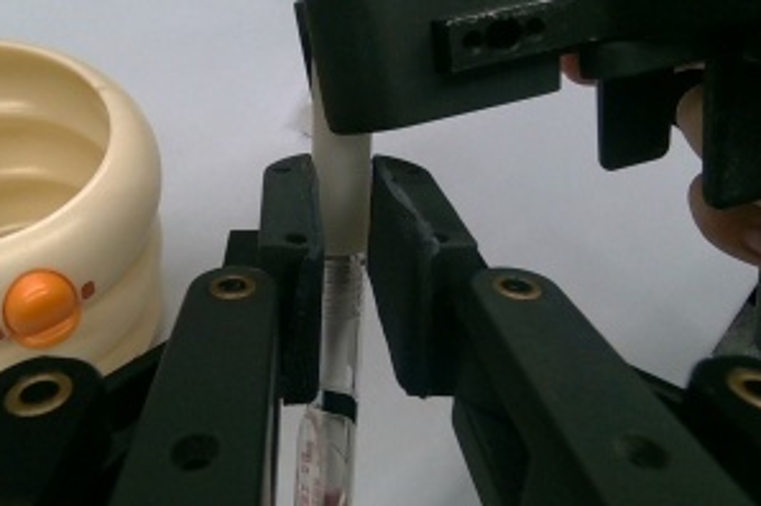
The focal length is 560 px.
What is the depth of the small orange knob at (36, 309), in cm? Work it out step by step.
Physical size ≈ 1.7 cm
Edges: (3, 309), (80, 309)
Size in the image = 80 - 3 = 77 px
Depth = focal length * physical size / size in the image = 560 * 1.7 / 77 = 12.4 cm
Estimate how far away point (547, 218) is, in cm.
30.6
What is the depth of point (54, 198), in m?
0.209
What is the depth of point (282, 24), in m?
0.382
